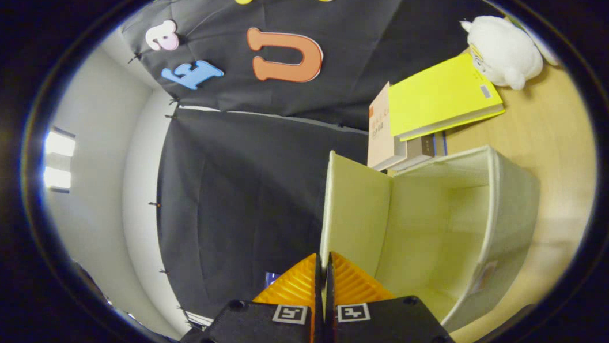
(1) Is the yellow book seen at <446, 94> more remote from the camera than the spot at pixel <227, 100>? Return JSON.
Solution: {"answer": false}
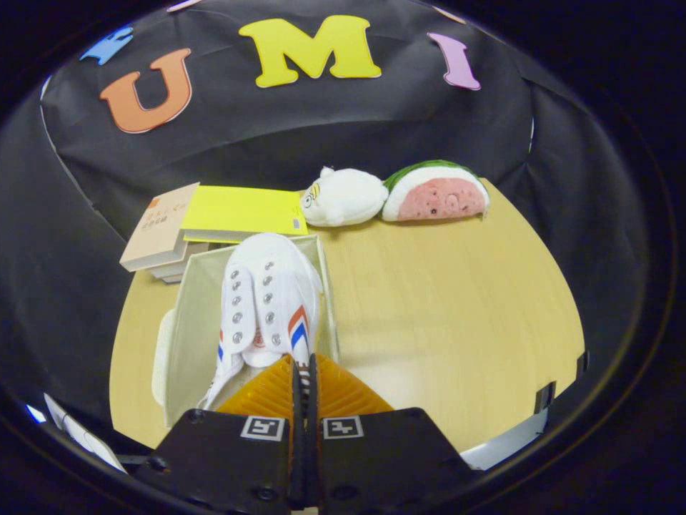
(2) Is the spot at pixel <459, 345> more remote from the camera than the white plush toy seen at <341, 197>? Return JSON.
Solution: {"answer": false}
